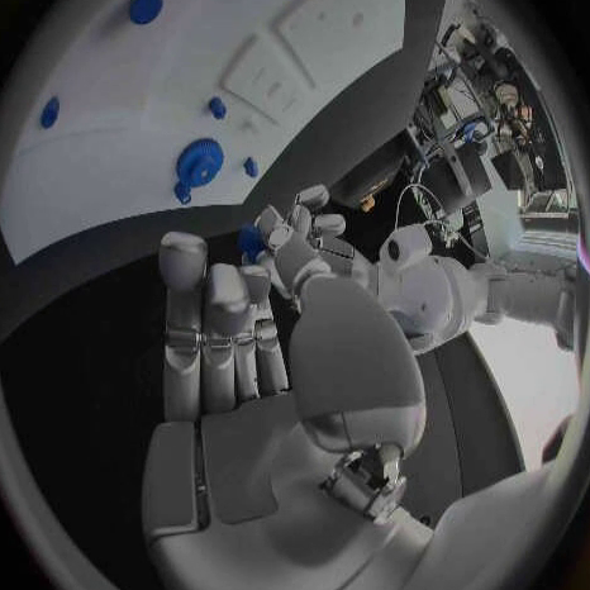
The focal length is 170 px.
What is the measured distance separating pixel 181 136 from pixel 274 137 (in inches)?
5.48

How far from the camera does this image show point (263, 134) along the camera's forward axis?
19.7 cm

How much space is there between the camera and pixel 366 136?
0.372 metres

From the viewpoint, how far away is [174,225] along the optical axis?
240 mm

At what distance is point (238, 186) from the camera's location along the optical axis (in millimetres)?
273

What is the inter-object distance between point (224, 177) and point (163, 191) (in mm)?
96

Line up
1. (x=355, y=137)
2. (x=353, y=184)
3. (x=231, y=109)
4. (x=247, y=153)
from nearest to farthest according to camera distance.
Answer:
(x=231, y=109), (x=247, y=153), (x=355, y=137), (x=353, y=184)

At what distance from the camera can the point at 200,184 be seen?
0.175 metres

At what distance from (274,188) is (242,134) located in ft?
0.672

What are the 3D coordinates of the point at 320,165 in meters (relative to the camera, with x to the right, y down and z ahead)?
(0.072, -0.280, 0.409)

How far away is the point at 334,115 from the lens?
24.2 cm

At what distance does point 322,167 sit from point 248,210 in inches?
8.93

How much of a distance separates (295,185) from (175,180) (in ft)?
1.104

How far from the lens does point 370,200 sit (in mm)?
1819

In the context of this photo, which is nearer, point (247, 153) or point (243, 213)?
point (247, 153)

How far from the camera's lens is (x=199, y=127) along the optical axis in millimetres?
127

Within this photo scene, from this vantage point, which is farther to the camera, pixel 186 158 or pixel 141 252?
pixel 141 252

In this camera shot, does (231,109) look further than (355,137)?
No

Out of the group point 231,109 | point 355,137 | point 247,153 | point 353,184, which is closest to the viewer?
point 231,109

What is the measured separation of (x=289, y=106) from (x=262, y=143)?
0.061 meters

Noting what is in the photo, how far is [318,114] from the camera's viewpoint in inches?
8.69

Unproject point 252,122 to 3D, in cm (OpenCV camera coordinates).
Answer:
(-5.1, -17.2, 16.6)

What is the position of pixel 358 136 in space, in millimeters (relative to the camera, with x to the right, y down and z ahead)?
(168, -327, 352)
